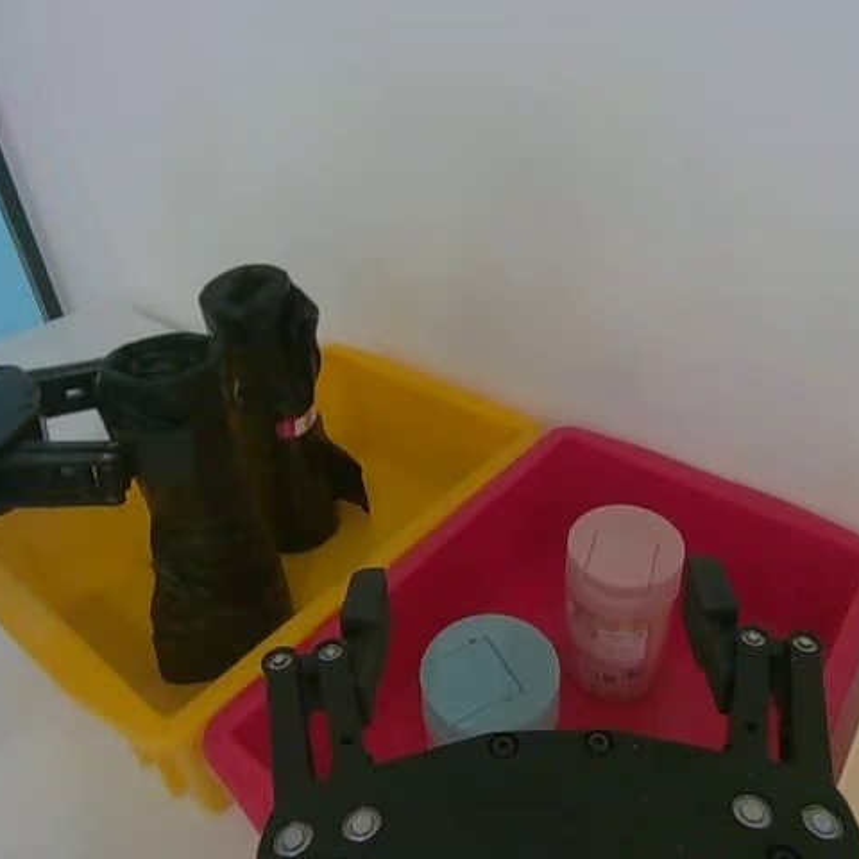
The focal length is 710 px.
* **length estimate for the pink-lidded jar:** 9.0 cm
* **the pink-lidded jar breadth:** 4.3 cm
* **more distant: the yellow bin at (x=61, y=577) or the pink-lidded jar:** The yellow bin
